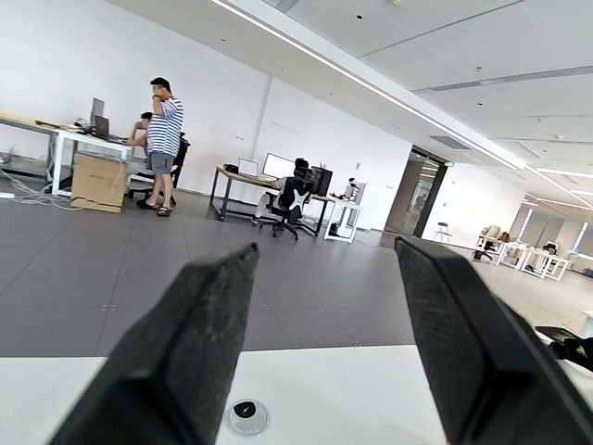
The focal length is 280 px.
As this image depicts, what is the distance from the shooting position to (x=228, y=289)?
75 millimetres

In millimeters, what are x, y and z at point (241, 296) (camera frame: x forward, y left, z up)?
(85, 22, -18)

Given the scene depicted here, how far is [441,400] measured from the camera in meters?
0.07

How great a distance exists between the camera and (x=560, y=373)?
4.9 cm

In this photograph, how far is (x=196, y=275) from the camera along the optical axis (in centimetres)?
6.7

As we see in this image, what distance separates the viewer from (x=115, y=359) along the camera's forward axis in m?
0.05

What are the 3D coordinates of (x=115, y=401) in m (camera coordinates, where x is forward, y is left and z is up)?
(0.049, 0.034, -0.029)

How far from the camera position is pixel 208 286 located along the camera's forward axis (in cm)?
6.6

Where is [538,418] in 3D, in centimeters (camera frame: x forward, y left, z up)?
(4.9, -4.0, -3.2)

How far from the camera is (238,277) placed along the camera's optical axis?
0.270 feet

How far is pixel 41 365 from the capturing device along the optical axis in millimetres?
359

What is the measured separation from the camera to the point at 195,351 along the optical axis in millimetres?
62
